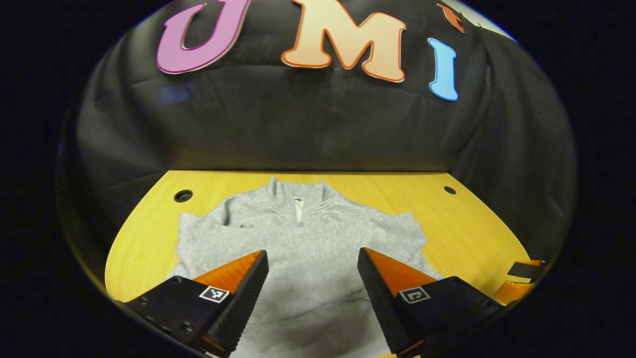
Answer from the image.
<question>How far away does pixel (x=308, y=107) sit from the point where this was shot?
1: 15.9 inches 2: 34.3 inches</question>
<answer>1</answer>
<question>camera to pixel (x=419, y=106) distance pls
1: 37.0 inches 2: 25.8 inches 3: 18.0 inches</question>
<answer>3</answer>
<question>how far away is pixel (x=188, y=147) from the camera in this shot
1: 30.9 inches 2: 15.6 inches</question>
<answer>2</answer>
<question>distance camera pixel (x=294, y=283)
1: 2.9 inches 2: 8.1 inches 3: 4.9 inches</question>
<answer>2</answer>
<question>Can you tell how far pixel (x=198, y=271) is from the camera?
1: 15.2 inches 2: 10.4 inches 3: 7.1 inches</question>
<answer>3</answer>
